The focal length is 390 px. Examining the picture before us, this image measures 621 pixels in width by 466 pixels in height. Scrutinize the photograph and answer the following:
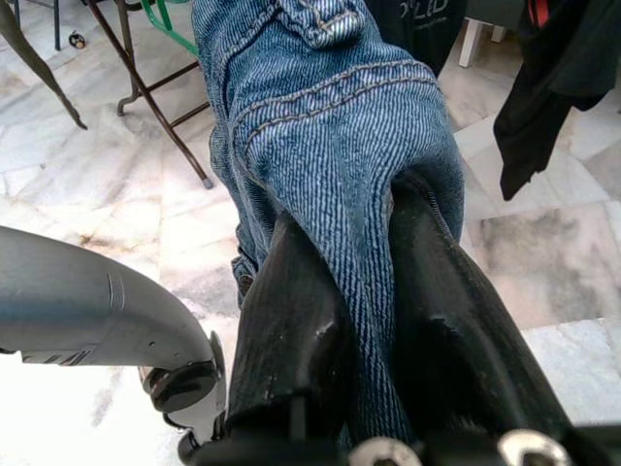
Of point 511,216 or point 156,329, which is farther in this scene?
point 511,216

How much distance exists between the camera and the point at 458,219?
95 mm

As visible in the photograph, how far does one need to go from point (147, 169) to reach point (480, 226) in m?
0.970

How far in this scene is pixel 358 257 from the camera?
0.203 feet

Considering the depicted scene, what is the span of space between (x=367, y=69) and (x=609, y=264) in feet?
3.383

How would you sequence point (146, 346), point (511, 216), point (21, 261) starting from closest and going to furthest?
point (21, 261) < point (146, 346) < point (511, 216)

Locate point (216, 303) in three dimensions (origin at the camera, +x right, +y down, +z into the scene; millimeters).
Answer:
(-217, 179, 904)

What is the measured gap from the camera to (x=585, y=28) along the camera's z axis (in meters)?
0.510

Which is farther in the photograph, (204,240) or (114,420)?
(204,240)

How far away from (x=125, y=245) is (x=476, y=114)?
3.597 ft

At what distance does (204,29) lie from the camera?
118 mm

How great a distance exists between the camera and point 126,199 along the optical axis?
1.137 m

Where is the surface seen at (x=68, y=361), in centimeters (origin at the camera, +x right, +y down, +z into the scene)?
(-18.5, 10.4, 29.7)

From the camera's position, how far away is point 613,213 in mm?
944

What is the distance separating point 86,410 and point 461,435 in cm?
96.1

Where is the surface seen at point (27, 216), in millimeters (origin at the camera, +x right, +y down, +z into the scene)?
(-824, -29, 1130)

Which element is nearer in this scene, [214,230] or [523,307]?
[523,307]

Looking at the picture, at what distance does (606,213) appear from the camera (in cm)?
94.5

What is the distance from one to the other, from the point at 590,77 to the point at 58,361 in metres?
0.662

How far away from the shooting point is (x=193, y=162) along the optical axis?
113.6 cm

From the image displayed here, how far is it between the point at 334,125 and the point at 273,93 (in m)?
0.019

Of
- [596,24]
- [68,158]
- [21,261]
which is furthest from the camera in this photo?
[68,158]

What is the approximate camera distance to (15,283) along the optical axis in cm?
23.9
